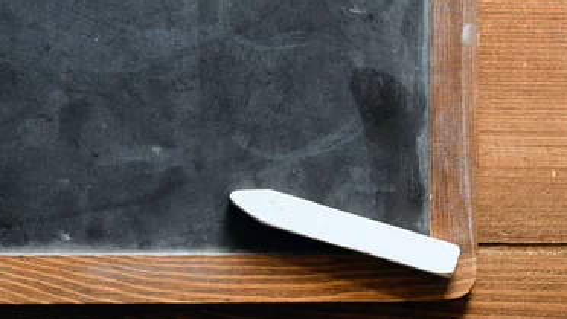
(1) Depth estimate for the white chalk stick, please. I need it in centimeters.
Solution: 45.1
(2) Any idea how wide the white chalk stick is (centimeters)?
Solution: 1.1
